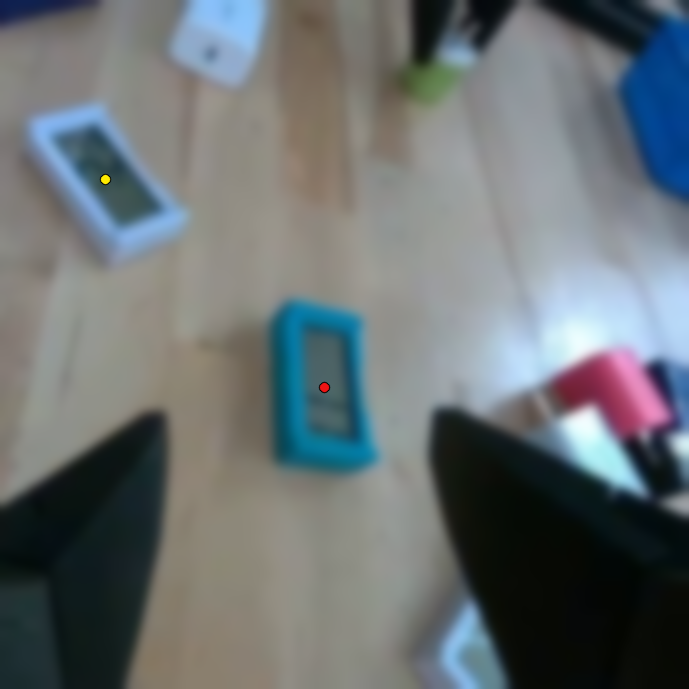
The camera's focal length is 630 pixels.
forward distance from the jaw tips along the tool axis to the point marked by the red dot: 12 cm
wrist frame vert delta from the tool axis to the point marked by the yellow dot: up 3 cm
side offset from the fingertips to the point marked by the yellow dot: left 7 cm
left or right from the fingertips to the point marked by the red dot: right
